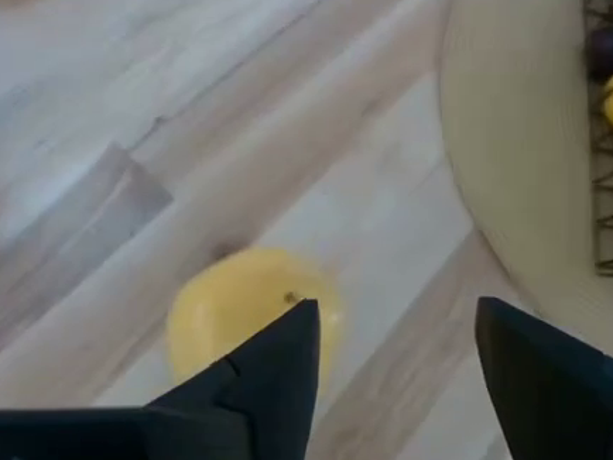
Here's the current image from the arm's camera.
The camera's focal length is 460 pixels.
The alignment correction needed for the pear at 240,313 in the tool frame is 58 mm left and 38 mm down.
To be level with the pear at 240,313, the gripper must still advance 71 mm.
